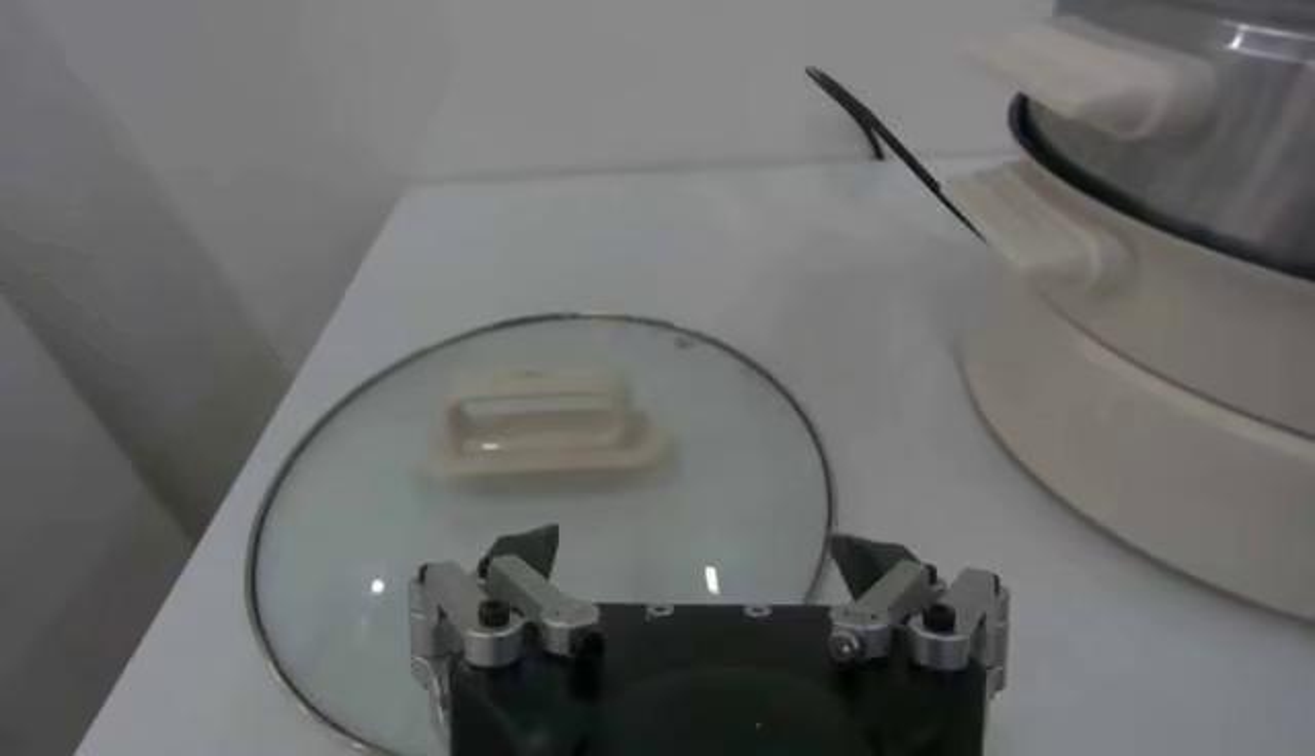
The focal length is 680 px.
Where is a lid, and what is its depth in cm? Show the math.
Location: (590, 424)
Opposite edges: (252, 623), (794, 400)
Apparent size = √((794 − 252)² + (623 − 400)²) = 586 px
True size ≈ 27.1 cm
Depth = focal length × true size ÷ apparent size = 680 × 27.1 ÷ 586 = 31.4 cm
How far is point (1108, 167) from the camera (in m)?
0.24
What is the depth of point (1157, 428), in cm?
25.8
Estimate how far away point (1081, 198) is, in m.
0.25
